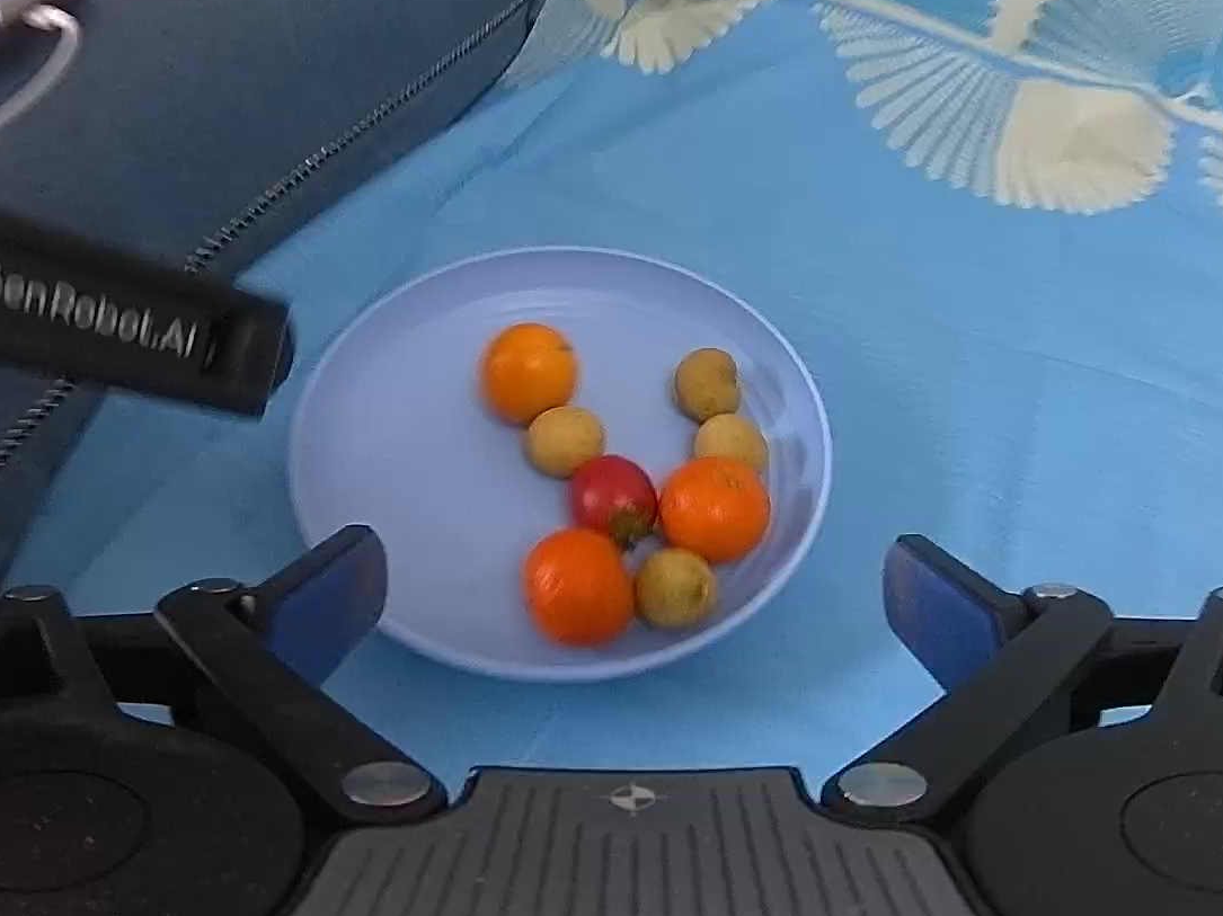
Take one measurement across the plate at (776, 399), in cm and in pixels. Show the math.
Physical size ≈ 19.0 cm
Edges: (286, 455), (830, 474)
Size in pixels = sqrt((830 - 286)^2 + (474 - 455)^2) = 544 px
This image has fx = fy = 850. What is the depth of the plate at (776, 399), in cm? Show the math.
Distance = focal length * physical size / size in pixels = 850 * 19.0 / 544 = 29.7 cm
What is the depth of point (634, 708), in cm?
24.6
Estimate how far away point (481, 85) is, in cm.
51.7
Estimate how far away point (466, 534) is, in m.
0.284
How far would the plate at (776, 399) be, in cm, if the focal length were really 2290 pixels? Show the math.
Distance = focal length * physical size / size in pixels = 2290 * 19.0 / 544 = 80.0 cm
